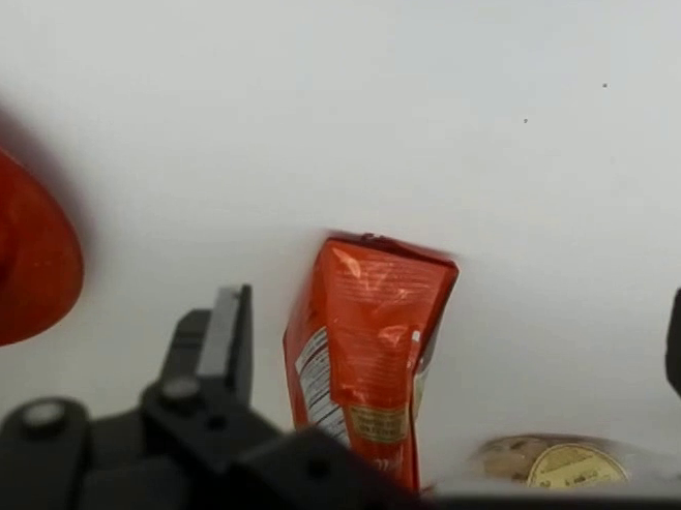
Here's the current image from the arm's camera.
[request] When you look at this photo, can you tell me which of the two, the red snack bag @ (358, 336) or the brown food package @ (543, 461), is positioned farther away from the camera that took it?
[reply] The brown food package
